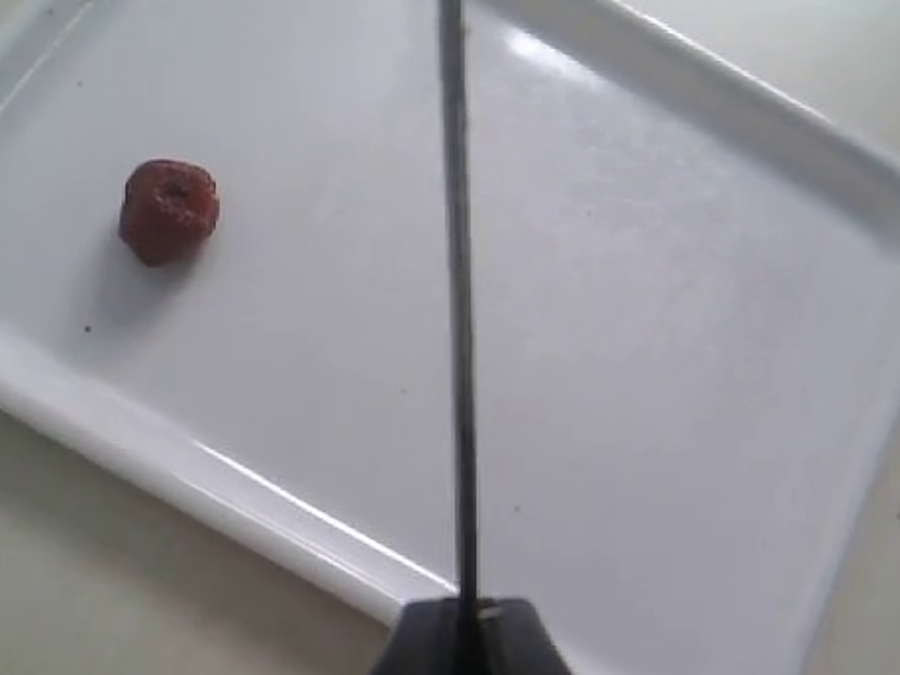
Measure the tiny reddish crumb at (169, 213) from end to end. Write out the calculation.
Real span ≈ 2.7 cm
Edge pixels: (160, 266), (179, 162)
Apparent span = √((179 − 160)² + (266 − 162)²) = 106 px
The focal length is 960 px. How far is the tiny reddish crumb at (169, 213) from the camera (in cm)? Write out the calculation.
Depth = focal length × real span ÷ apparent span = 960 × 2.7 ÷ 106 = 24.5 cm
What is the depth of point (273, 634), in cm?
23.6
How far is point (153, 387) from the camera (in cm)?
24.4
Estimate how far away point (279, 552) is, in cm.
23.3
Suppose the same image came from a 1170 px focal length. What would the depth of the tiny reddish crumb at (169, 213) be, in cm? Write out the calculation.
Depth = focal length × real span ÷ apparent span = 1170 × 2.7 ÷ 106 = 29.8 cm
